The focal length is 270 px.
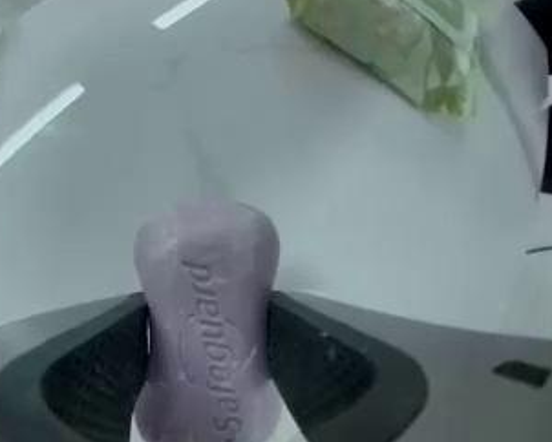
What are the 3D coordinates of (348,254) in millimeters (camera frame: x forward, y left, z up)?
(194, -49, -23)

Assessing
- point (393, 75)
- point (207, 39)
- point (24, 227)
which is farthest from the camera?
point (393, 75)

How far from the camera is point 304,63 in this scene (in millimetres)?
199

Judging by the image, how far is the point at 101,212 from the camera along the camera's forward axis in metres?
0.143

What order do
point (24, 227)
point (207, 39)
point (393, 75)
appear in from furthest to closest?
point (393, 75)
point (207, 39)
point (24, 227)

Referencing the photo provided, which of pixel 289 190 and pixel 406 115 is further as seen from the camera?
pixel 406 115

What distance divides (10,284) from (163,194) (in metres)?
0.114

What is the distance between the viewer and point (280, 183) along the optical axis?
0.182 metres

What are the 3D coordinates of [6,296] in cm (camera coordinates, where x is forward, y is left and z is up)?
(11.9, 15.7, -5.7)

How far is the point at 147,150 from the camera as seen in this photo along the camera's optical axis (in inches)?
6.09

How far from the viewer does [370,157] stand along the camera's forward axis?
0.208 m

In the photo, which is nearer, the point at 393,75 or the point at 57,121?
the point at 57,121

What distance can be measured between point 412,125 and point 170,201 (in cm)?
20.6

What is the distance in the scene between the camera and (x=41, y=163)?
0.427ft

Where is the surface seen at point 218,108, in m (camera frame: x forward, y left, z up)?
(0.173, 0.037, 0.076)

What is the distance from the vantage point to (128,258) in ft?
0.483

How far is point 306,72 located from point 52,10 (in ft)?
0.724

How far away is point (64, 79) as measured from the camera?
0.136 metres

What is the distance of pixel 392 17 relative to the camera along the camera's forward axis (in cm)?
16.3

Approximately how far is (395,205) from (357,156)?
47 mm

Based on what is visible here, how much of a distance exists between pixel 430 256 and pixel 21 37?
1.211 feet

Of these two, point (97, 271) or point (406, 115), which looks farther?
point (406, 115)

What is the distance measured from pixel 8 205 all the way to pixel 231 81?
0.176 meters
